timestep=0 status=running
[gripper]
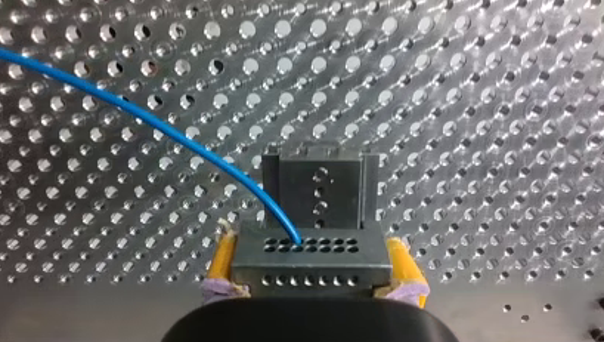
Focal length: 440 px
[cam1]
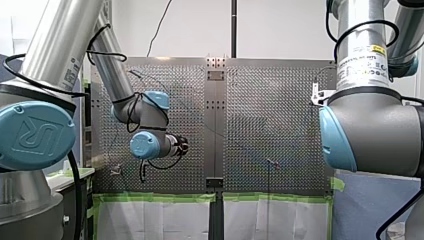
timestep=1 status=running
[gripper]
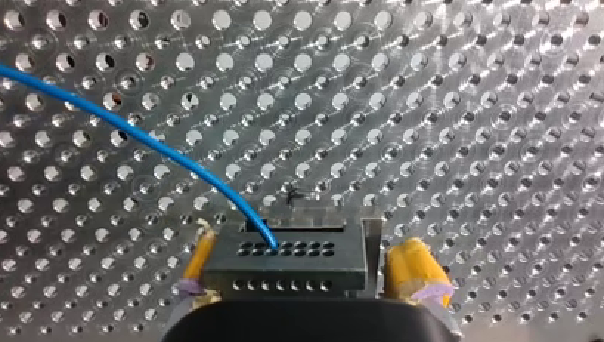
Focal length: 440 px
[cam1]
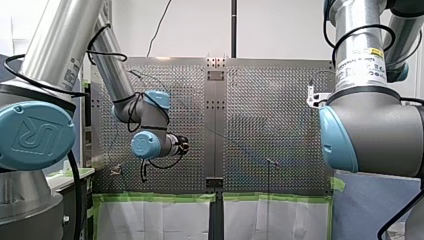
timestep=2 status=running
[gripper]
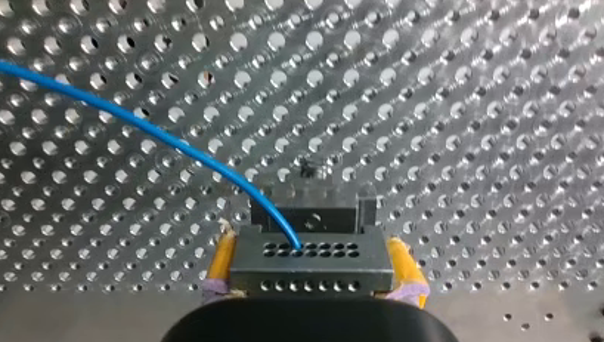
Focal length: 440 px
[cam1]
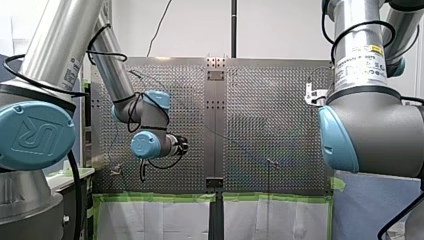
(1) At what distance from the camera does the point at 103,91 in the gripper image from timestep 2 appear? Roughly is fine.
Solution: 255 mm
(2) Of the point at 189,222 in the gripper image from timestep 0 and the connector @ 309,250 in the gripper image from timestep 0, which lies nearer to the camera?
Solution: The connector @ 309,250 in the gripper image from timestep 0
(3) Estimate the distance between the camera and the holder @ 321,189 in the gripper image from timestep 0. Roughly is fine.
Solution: 145 mm
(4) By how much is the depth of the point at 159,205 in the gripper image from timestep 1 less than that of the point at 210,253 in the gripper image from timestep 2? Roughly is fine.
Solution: 44 mm
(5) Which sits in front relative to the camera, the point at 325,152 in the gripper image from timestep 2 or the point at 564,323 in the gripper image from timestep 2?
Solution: The point at 325,152 in the gripper image from timestep 2
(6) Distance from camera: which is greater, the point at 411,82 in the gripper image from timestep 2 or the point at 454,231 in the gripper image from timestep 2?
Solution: The point at 454,231 in the gripper image from timestep 2
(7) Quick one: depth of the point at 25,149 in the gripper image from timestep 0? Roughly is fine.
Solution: 293 mm
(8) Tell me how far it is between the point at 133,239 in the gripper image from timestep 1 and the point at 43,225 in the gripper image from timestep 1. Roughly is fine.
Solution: 52 mm
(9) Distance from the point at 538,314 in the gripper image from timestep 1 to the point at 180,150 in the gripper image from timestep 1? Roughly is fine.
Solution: 259 mm
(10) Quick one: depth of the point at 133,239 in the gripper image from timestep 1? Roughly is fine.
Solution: 270 mm
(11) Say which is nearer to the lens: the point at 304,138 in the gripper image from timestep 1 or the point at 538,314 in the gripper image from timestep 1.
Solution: The point at 304,138 in the gripper image from timestep 1
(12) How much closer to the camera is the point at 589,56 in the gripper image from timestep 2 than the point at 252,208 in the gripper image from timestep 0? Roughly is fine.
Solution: 67 mm
